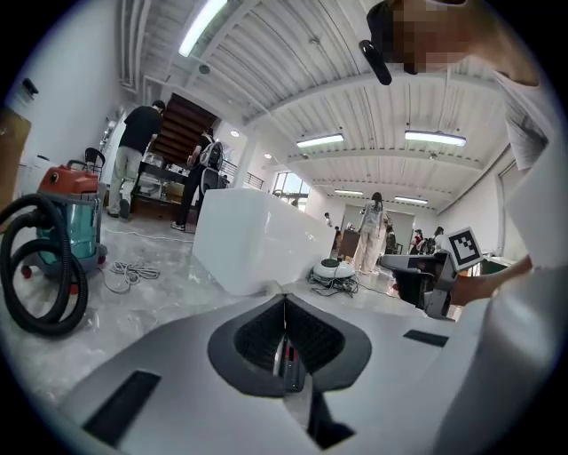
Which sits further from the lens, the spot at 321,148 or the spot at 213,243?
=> spot at 321,148
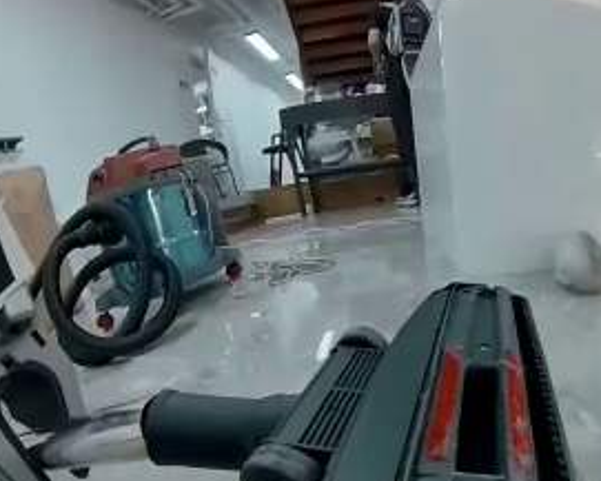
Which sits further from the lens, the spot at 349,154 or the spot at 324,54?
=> spot at 324,54
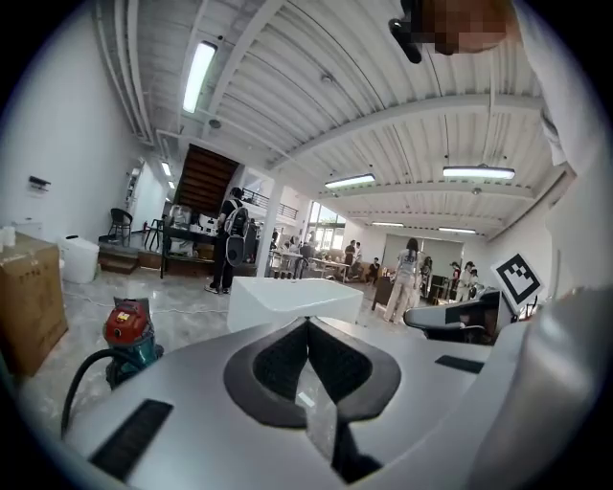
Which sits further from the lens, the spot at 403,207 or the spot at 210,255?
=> spot at 403,207
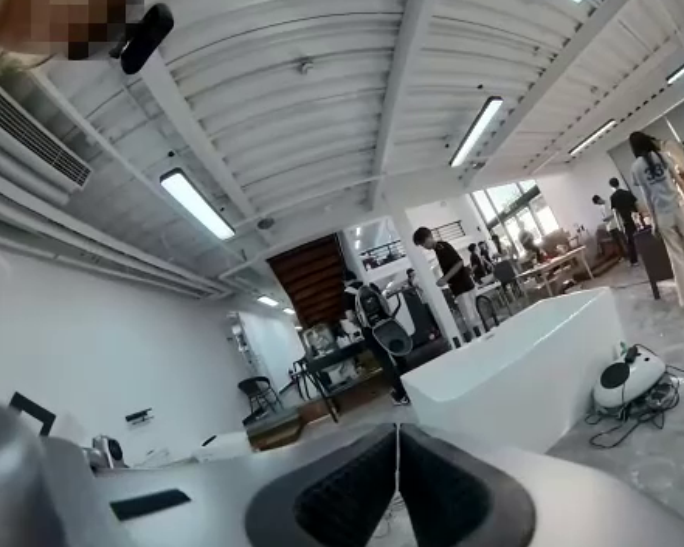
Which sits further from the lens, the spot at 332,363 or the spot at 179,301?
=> spot at 179,301
